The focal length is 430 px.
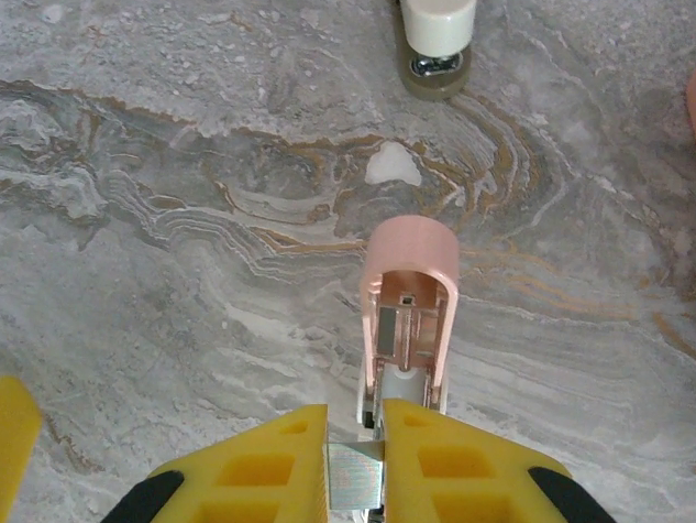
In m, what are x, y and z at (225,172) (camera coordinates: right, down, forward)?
(-0.050, -0.037, 0.177)

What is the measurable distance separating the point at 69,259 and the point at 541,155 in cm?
19.5

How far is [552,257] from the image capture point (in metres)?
0.152

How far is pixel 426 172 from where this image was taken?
0.537 ft

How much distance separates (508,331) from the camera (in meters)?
0.151

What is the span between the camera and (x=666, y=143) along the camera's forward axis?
15.2 cm

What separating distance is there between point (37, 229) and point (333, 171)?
13.3 cm

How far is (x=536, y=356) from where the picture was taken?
14.8 cm

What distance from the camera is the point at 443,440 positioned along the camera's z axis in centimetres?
7.2

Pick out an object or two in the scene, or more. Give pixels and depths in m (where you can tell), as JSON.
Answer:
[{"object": "stapler", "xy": [407, 316]}, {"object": "staples", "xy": [354, 488], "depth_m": 0.093}]

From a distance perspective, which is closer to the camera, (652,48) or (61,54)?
(652,48)

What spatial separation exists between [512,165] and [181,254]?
5.27 inches

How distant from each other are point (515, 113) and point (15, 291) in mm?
218

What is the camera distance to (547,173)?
0.157 m

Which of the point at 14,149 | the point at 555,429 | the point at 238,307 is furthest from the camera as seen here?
the point at 14,149

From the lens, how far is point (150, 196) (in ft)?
0.592

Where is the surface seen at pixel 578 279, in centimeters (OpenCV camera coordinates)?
(8.1, 0.6, 15.0)

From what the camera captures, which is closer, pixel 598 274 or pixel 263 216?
pixel 598 274
